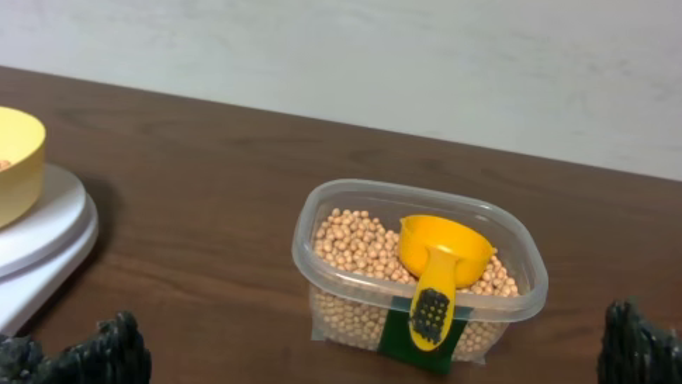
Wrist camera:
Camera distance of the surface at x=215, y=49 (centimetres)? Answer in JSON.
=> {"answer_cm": 57.7}
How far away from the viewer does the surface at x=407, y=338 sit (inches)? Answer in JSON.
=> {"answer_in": 10.9}
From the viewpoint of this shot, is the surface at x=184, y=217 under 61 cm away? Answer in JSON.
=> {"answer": true}
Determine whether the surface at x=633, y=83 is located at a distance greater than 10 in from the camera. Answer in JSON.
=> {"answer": true}
